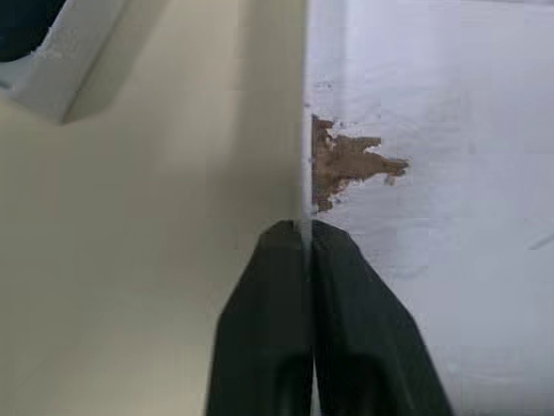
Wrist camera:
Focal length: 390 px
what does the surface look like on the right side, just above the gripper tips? a jagged brown torn patch
Quick check: how far is the spot at pixel (420, 185) from the point located at (448, 161)? Roughly is fine. Spell it out. one centimetre
Please give distance of the spot at pixel (341, 53) from the spot at pixel (139, 68). Roughly is fine. Spell it out. six centimetres
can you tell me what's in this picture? a dark gripper is closed around the edge of a white panel with a torn brown patch, with a plain cream surface to the left and part of a white object with a dark opening in the top left corner.
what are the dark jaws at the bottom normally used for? gripping and picking things up
